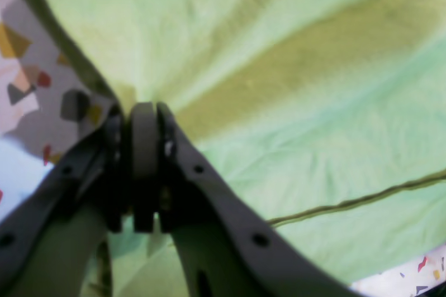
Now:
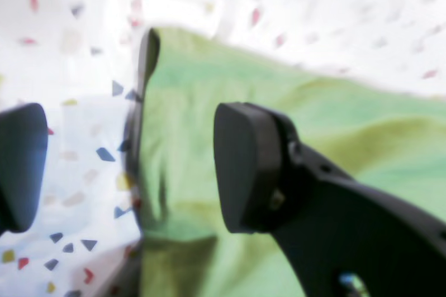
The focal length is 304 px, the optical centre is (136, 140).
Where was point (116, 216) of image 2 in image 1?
[13, 100]
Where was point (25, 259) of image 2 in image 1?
out of view
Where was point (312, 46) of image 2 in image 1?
out of view
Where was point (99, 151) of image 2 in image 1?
out of view
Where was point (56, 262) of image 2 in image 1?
out of view
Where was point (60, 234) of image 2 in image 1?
out of view
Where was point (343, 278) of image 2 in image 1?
on the gripper
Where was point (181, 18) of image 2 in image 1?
out of view
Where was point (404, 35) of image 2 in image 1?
out of view
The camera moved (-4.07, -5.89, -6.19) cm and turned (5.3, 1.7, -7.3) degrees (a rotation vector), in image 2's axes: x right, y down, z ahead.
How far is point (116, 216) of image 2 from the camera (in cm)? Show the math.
In image 1: (13, 100)
Lens distortion: small
With the camera's turn undone = (13, 100) rotated by (-5.3, -1.7, 7.3) degrees = (8, 112)
Disparity in x = 8 - 116 = -108 px
Pixels from centre = 8 - 136 = -128 px
Depth = (focal length · move right - pixels from centre · move ahead) / disparity = (304 · (-4.07) - (-128) · (-6.19)) / (-108) = (-1237.28 - 792.32) / (-108) = -2029.6 / (-108) = 18.8 cm
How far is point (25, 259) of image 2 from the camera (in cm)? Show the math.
In image 1: out of view, so can't triangulate
Estimated depth ≈ 17.6 cm
